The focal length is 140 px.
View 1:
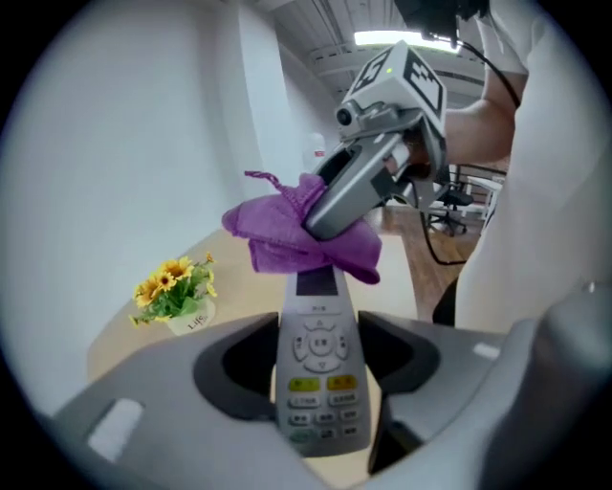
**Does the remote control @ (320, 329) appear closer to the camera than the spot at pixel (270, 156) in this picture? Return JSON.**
{"value": true}

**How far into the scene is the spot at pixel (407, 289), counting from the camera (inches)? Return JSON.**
{"value_in": 11.0}

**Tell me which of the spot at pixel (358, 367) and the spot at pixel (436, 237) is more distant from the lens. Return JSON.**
{"value": "spot at pixel (436, 237)"}

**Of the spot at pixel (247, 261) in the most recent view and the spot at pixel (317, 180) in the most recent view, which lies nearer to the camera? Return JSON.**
{"value": "spot at pixel (317, 180) in the most recent view"}

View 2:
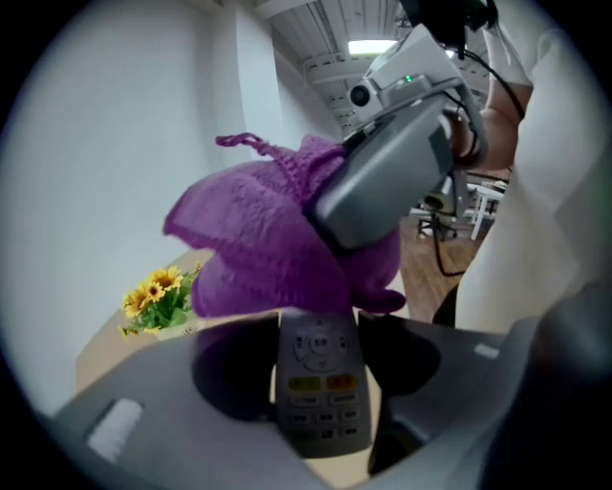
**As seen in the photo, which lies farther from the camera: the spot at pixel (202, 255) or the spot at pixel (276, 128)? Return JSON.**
{"value": "spot at pixel (276, 128)"}

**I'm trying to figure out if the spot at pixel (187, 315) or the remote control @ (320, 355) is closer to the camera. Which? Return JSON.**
{"value": "remote control @ (320, 355)"}

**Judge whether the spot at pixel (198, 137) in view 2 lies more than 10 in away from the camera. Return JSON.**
{"value": true}

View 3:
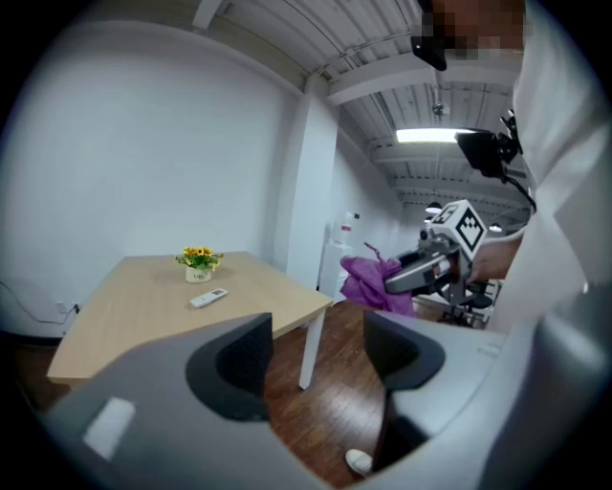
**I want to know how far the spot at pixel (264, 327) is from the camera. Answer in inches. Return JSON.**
{"value_in": 3.8}

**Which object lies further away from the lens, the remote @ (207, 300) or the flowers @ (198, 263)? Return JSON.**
{"value": "flowers"}

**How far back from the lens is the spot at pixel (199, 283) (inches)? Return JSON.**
{"value_in": 22.8}

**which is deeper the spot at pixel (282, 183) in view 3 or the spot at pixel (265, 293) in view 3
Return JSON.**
{"value": "spot at pixel (282, 183) in view 3"}

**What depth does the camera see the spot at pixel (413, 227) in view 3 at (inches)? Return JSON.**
{"value_in": 154.0}

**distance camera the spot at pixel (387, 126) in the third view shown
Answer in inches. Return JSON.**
{"value_in": 64.2}

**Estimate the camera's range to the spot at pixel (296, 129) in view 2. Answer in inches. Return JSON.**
{"value_in": 62.9}

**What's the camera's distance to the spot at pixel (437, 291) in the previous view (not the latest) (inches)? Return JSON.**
{"value_in": 39.6}

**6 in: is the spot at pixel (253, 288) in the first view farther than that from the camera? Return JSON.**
{"value": true}

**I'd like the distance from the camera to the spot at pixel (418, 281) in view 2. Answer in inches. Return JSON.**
{"value_in": 45.2}

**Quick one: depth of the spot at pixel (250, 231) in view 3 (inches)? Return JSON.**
{"value_in": 48.3}

